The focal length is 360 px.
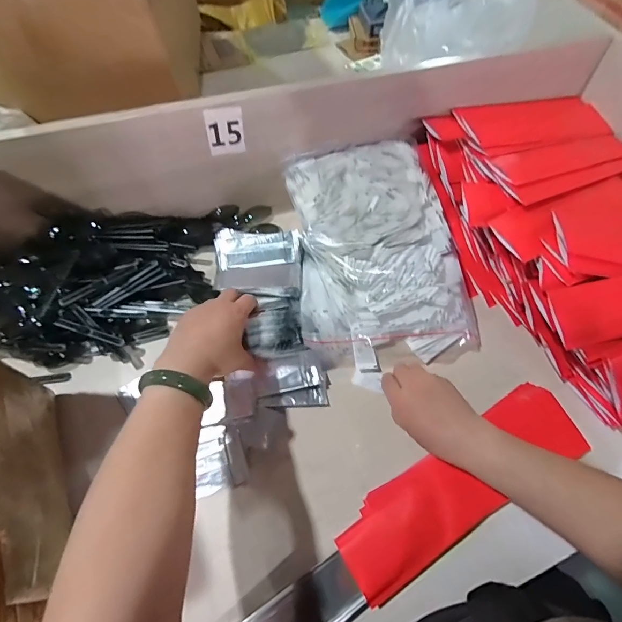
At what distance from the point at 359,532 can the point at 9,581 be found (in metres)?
0.302

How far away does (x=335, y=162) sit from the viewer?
56.7 cm

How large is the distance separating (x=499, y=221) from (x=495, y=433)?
30.7 centimetres

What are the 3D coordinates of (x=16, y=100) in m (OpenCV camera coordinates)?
(-0.482, -0.348, 0.604)

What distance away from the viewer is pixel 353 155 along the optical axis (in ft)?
1.878

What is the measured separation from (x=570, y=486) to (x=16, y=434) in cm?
53.5

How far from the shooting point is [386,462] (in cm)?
45.6

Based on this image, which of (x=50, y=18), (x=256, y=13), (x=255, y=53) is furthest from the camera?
(x=256, y=13)

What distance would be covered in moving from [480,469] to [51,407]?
498 millimetres

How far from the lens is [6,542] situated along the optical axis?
0.315 metres

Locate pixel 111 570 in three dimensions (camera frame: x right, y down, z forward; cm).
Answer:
(-11.6, 15.2, 23.1)

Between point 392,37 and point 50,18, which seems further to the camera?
point 392,37

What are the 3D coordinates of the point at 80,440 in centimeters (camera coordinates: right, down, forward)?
(-27.8, 15.5, 46.7)

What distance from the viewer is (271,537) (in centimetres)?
43.3

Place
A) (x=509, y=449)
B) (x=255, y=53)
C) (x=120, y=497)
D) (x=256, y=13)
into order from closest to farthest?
(x=120, y=497), (x=509, y=449), (x=255, y=53), (x=256, y=13)

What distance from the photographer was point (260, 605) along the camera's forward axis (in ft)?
1.326

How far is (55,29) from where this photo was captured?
526 mm

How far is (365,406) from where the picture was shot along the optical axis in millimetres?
486

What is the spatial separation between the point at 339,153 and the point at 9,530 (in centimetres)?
57.8

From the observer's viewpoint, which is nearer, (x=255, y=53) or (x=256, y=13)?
(x=255, y=53)

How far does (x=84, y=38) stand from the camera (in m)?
0.545

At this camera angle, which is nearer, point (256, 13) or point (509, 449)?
point (509, 449)

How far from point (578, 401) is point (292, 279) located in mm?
429
